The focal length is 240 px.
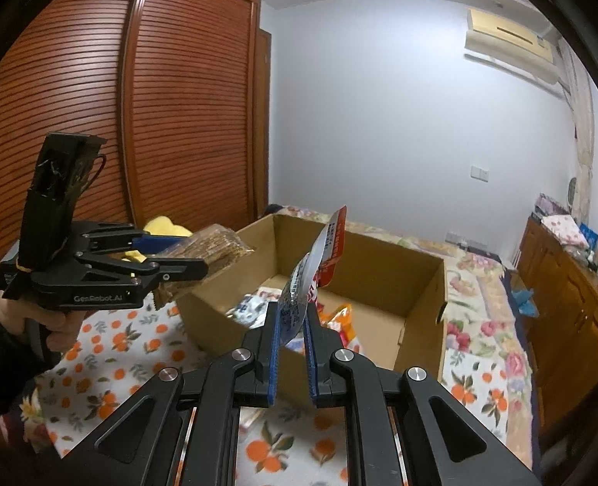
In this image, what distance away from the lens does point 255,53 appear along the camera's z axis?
0.95 meters

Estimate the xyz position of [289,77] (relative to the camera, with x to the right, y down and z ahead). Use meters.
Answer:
(-0.073, -1.543, 1.830)

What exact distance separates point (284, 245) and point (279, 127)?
2012mm

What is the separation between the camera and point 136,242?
183mm

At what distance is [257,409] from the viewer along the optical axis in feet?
0.69

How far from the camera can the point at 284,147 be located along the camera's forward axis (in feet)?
7.12

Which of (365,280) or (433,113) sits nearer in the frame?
(365,280)

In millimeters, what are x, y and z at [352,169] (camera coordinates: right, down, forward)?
(468, -638, 1954)

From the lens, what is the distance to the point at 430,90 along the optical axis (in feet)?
4.45

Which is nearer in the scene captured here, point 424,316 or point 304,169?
point 424,316

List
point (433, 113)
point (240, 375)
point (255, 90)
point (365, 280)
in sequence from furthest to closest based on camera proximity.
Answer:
point (433, 113)
point (255, 90)
point (365, 280)
point (240, 375)

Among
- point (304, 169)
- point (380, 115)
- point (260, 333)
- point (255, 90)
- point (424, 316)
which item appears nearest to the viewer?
point (260, 333)

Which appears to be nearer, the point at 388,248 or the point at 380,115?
the point at 388,248

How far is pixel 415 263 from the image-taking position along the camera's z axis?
0.33 m

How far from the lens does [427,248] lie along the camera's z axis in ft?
3.81

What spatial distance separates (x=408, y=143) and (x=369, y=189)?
530 millimetres

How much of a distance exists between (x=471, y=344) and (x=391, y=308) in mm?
508

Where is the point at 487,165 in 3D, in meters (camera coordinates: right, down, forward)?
(1.493, -0.613, 1.363)

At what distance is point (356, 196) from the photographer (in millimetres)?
2040

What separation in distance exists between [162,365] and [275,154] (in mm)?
2251

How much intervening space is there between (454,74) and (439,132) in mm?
535

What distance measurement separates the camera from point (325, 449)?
18.0 centimetres

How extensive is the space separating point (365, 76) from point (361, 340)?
199.2 cm
